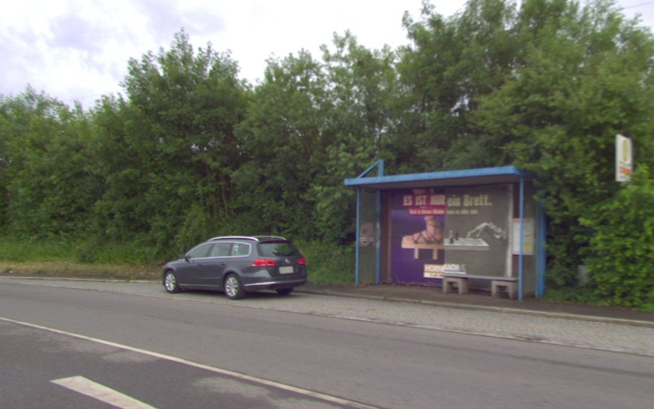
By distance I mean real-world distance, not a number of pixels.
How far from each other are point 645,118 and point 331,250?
10.6m

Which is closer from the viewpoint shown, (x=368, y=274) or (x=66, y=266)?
(x=368, y=274)

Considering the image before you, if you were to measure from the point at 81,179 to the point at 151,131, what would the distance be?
24.9ft

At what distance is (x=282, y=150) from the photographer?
1907cm

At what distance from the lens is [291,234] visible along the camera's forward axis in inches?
871

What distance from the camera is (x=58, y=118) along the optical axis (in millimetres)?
33467

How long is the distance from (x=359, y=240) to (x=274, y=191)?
6225 mm

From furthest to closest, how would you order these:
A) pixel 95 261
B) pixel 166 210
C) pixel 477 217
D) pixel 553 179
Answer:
pixel 95 261 → pixel 166 210 → pixel 477 217 → pixel 553 179

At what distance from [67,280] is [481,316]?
57.9 feet

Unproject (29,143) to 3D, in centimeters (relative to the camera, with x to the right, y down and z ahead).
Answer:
(-1527, -301, 3131)

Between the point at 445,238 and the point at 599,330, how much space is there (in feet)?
20.4

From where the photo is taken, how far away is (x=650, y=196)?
1065 centimetres

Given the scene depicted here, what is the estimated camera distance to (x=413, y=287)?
15.1 m

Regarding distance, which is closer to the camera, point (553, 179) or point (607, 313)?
point (607, 313)

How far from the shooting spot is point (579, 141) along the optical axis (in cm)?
1126

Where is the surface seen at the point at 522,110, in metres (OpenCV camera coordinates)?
(4.27, -2.00, 12.15)

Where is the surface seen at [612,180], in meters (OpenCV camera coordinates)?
(6.08, -0.49, 11.60)

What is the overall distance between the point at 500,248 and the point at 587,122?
11.8 ft

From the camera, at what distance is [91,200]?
27.4m

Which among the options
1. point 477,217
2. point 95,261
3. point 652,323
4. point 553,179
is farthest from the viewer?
point 95,261

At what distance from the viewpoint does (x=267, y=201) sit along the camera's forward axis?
21825mm

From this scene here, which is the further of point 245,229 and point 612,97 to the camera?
point 245,229

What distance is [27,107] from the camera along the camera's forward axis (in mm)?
35884
